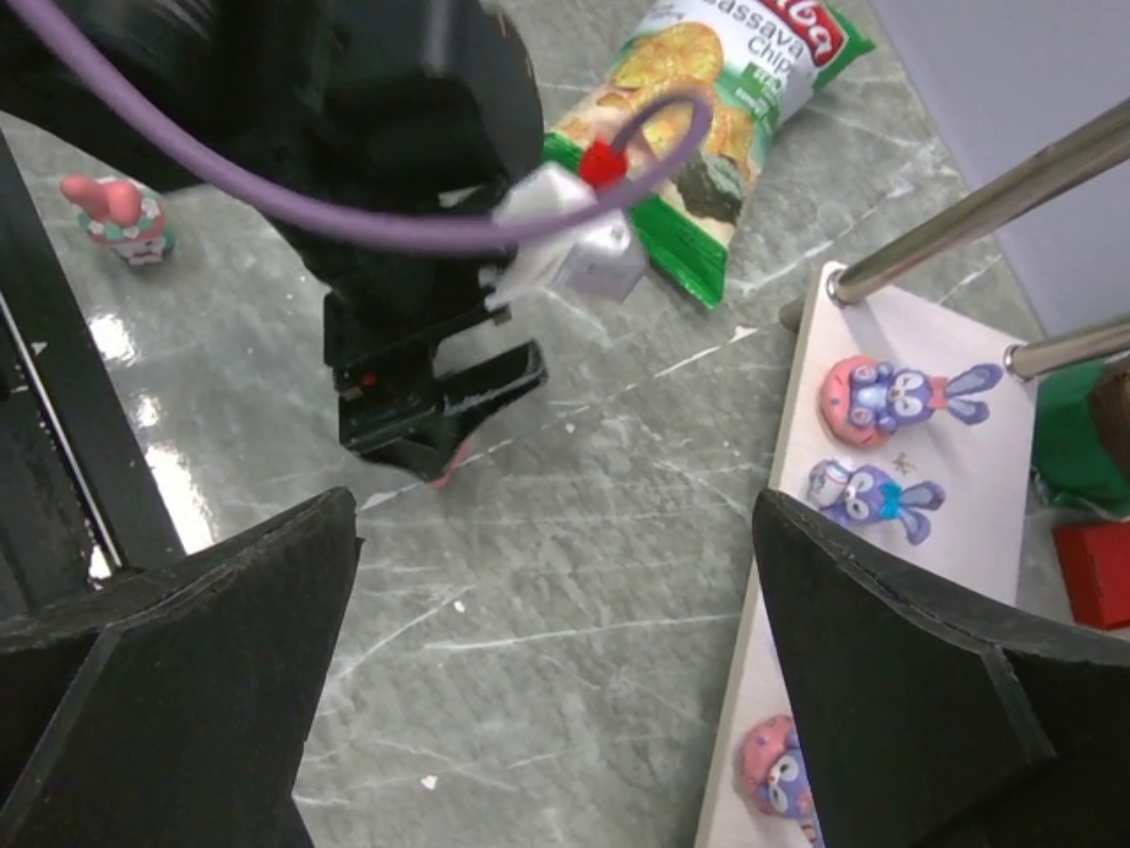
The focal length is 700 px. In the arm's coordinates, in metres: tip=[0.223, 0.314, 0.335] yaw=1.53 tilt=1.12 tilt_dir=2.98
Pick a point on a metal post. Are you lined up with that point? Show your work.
Metal post: pixel (1097, 145)
Going straight down, the gripper lands at: (451, 555)
Gap right in the image ≈ 0.262 m
Gap up in the image ≈ 0.178 m
Image right, in the arm's axes = (cos(yaw), sin(yaw)) = (cos(1.53), sin(1.53)) = (0.041, 0.999)
Image up, in the arm's axes = (-sin(yaw), cos(yaw)) = (-0.999, 0.041)
Move = gap right × image right + gap up × image up = 0.262 × (0.041, 0.999) + 0.178 × (-0.999, 0.041) = (-0.167, 0.269) m
Goal = tip + move = (0.223, 0.314) + (-0.167, 0.269) = (0.056, 0.583) m
Length of the move = √((-0.167)² + 0.269²) = 0.317 m
Lined up (within 0.02 m)? 0.317 ≥ 0.02, so no
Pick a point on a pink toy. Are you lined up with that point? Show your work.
Pink toy: pixel (124, 219)
Going straight down, the gripper lands at: (451, 555)
Gap right in the image ≈ -0.199 m
Gap up in the image ≈ 0.182 m
Image right, in the arm's axes = (cos(yaw), sin(yaw)) = (cos(1.53), sin(1.53)) = (0.041, 0.999)
Image up, in the arm's axes = (-sin(yaw), cos(yaw)) = (-0.999, 0.041)
Move = gap right × image right + gap up × image up = -0.199 × (0.041, 0.999) + 0.182 × (-0.999, 0.041) = (-0.190, -0.191) m
Goal = tip + move = (0.223, 0.314) + (-0.190, -0.191) = (0.033, 0.123) m
Length of the move = √((-0.190)² + (-0.191)²) = 0.269 m
Lined up (within 0.02 m)? 0.269 ≥ 0.02, so no
